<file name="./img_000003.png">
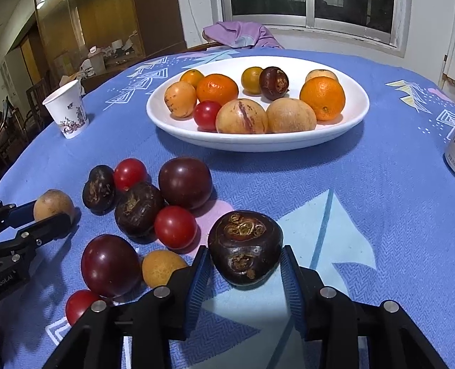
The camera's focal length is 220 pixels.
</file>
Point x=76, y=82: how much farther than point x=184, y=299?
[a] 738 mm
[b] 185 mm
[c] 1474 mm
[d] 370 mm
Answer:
b
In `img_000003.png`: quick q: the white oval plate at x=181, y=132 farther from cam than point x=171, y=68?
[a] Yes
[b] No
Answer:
b
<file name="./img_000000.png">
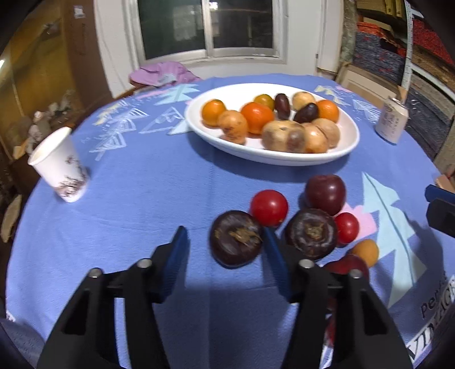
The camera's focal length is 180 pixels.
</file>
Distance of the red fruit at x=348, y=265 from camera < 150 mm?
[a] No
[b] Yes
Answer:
b
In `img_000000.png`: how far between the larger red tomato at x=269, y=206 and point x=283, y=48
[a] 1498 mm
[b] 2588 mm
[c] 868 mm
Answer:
a
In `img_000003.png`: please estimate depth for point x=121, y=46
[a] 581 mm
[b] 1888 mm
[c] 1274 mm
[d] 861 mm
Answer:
c
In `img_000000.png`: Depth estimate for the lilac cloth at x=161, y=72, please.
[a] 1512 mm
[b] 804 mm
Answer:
b
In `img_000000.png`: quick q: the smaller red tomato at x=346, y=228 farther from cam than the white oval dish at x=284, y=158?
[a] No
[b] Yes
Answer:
a
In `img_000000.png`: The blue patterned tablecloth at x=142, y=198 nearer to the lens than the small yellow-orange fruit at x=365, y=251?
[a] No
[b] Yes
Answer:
a
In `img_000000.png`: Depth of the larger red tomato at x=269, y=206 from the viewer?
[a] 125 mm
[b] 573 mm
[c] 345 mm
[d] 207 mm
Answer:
a
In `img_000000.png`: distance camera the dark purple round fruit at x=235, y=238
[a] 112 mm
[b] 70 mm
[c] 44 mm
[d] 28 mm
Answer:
a
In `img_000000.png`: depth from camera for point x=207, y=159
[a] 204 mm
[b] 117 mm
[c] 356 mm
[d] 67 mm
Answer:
a
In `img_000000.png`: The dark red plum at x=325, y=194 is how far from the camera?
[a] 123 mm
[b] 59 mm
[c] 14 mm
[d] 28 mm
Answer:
a
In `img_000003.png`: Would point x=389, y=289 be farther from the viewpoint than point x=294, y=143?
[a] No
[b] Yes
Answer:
a
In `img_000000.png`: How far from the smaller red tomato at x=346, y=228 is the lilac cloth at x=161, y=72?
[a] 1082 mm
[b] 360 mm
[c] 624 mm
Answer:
a
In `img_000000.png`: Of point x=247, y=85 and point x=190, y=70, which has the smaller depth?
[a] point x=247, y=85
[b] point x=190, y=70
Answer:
a
